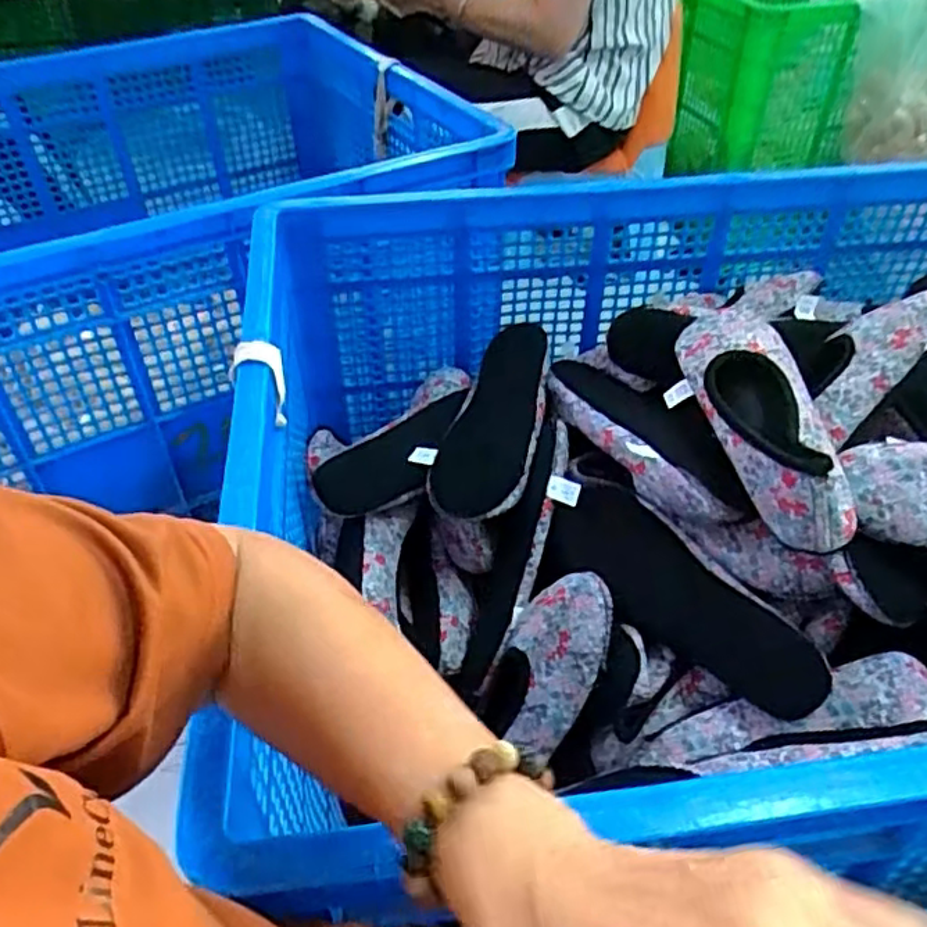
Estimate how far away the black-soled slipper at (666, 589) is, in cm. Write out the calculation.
Opposite edges: (551, 519), (832, 678)
True span across the view ≈ 28.3 cm
Span in pixels = √((832 − 551)² + (678 − 519)²) = 323 px
Focal length ≈ 780 px
Distance from the camera = focal length × true span / span in pixels = 780 × 28.3 / 323 = 68.3 cm
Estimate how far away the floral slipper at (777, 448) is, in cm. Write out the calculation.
Opposite edges: (710, 314), (836, 551)
True span across the view ≈ 22.7 cm
Span in pixels = √((836 − 710)² + (551 − 314)²) = 268 px
Distance from the camera = focal length × true span / span in pixels = 780 × 22.7 / 268 = 66.1 cm
